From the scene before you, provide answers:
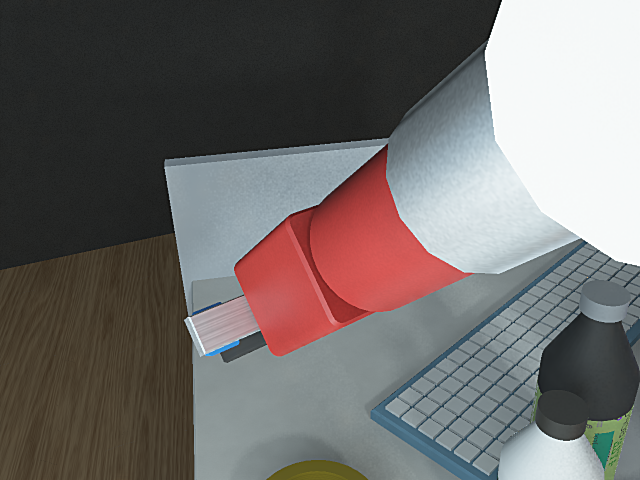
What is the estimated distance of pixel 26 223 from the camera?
2501 mm

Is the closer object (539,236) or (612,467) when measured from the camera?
(539,236)

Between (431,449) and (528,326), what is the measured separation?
0.202 meters

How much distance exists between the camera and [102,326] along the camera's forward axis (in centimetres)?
223.3

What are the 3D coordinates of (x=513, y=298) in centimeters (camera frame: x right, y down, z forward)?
(21.7, 6.6, 77.2)

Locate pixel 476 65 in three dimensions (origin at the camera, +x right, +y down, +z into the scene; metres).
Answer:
(0.031, -0.035, 0.138)

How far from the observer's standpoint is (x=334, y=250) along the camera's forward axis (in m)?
0.194

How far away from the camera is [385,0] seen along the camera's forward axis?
8.593ft

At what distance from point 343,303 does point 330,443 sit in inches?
17.32

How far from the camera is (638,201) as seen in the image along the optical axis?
0.102m

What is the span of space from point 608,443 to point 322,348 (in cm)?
32.1

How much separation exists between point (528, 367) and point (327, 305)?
1.694 feet

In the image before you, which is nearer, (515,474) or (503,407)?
(515,474)

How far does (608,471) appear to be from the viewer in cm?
49.7

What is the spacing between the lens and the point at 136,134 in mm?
2500

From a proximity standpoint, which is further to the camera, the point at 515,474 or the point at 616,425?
the point at 616,425

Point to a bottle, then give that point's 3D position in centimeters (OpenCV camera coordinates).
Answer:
[596,368], at (18.2, 8.5, 45.4)

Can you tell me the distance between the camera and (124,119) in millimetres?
2458
